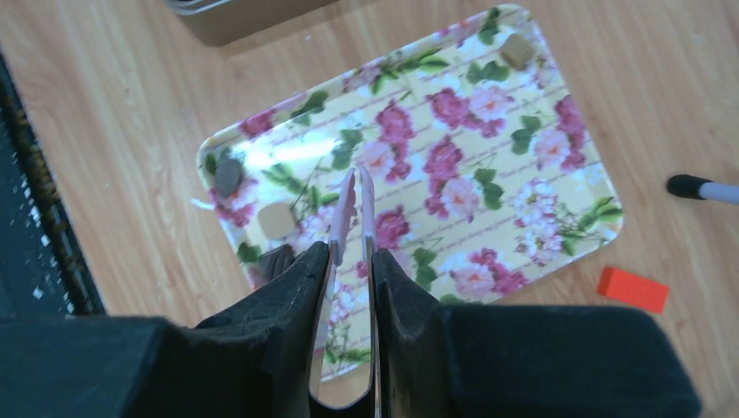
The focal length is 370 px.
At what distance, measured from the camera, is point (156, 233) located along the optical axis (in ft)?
1.000

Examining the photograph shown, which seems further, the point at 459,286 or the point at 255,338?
the point at 459,286

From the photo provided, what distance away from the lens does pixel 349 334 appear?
305mm

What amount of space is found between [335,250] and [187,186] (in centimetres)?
21.3

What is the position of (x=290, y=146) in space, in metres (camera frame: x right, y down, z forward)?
(-0.062, -0.049, 0.306)

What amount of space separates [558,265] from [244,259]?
256mm

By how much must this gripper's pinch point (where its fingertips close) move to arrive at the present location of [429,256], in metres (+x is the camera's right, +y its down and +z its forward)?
(0.058, 0.023, 0.158)

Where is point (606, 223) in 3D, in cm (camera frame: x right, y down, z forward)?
(20.0, 1.4, 30.8)

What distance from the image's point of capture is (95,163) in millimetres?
304

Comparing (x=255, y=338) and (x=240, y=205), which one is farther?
(x=240, y=205)

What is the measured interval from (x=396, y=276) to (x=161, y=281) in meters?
0.267

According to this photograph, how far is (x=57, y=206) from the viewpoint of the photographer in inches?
12.43

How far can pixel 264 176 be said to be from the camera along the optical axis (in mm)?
305

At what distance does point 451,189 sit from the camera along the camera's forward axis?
30.9 centimetres

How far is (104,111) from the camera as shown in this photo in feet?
1.001

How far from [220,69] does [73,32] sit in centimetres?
12.4

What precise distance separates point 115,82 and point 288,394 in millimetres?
330

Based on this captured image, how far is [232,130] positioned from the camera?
0.293m

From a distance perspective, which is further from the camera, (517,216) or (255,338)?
(517,216)

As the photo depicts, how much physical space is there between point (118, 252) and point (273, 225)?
0.430 feet

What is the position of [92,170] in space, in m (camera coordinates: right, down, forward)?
(-0.224, -0.030, 0.304)

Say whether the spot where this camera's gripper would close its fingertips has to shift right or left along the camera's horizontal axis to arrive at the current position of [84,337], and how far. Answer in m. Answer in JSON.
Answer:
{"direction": "left", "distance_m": 0.019}

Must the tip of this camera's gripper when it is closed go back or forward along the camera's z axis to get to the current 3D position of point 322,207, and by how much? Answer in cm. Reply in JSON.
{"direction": "forward", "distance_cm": 15.6}

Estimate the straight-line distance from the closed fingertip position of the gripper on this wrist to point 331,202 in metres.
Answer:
0.160

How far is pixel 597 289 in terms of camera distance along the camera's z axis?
0.316 meters
